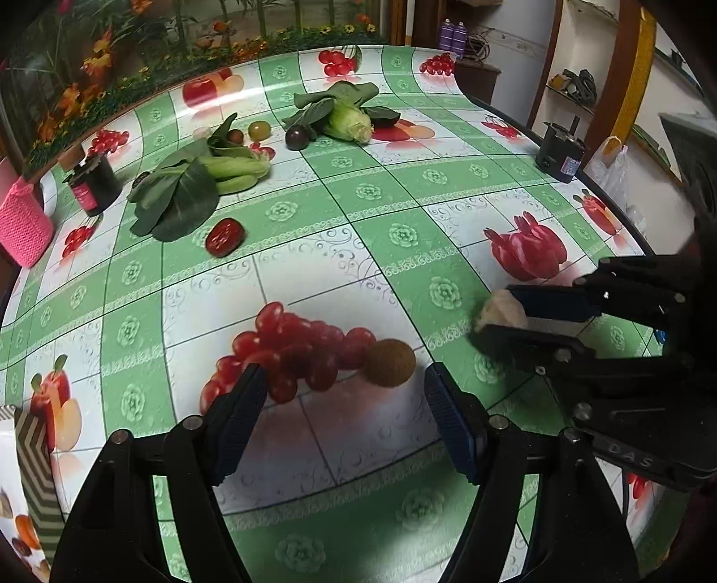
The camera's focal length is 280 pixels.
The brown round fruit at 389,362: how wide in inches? 0.9 in
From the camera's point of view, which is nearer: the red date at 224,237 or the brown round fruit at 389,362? the brown round fruit
